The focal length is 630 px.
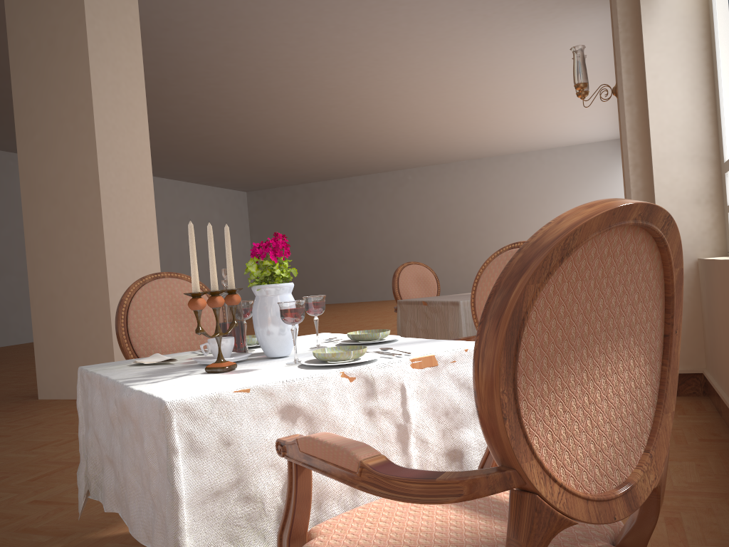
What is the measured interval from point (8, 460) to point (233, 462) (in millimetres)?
3008

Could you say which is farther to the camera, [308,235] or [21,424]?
[308,235]

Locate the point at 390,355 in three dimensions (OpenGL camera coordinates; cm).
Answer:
(6, -16, -135)

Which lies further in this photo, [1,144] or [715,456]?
[1,144]

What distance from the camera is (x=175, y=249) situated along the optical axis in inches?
705

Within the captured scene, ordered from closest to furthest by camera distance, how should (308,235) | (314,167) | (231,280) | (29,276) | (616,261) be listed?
1. (616,261)
2. (231,280)
3. (29,276)
4. (314,167)
5. (308,235)

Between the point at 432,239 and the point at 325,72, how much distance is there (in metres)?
10.1

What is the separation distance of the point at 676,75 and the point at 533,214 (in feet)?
48.6

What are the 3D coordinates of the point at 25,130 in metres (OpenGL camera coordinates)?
(-2.93, 1.30, -5.47)

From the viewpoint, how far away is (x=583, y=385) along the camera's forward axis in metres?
0.82

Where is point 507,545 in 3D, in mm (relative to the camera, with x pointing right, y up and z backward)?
(178, -328, -783)

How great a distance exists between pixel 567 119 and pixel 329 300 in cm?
956

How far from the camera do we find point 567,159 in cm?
1771

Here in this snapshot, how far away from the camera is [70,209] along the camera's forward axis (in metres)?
5.32

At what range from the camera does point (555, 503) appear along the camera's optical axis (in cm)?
75

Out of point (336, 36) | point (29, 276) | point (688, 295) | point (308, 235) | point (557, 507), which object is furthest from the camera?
point (308, 235)

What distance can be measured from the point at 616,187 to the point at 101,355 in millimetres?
15402

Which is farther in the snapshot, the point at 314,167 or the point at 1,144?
the point at 314,167

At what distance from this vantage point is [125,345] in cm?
219

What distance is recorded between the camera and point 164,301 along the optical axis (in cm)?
229

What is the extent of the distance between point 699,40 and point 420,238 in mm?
15800

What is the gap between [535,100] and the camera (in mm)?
12423

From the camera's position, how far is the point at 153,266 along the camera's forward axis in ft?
18.8
